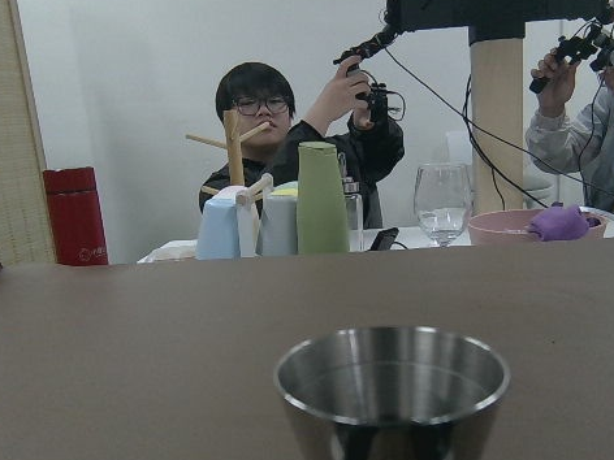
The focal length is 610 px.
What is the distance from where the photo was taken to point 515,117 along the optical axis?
4.154ft

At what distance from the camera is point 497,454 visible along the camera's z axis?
0.29 meters

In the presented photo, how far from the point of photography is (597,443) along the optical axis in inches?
11.36

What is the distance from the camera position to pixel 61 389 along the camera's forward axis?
413 mm

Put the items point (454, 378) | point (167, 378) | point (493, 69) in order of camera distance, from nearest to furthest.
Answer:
point (454, 378) < point (167, 378) < point (493, 69)

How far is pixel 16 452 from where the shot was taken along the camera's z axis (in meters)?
0.33

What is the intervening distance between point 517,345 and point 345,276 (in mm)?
245

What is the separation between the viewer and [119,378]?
0.42m

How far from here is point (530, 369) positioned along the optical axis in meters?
0.38

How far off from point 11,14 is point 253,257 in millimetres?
1447

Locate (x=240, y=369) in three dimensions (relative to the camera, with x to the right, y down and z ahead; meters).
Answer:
(-0.047, 0.097, 0.419)

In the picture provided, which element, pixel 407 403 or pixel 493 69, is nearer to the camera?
pixel 407 403

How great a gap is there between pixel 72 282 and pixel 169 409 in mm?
380

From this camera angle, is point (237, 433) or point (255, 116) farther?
point (255, 116)

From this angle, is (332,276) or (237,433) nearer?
(237,433)

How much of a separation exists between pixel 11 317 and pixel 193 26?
2.18 meters

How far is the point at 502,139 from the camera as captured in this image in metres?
1.27

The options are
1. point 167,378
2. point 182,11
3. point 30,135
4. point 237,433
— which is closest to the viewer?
point 237,433

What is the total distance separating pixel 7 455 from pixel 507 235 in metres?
0.66

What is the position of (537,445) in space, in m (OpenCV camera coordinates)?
(0.116, 0.108, 0.292)

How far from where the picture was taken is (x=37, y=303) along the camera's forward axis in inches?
24.81

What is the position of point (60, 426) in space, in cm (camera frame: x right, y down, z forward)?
(-14.6, 11.7, 36.0)

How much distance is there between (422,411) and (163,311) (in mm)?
454
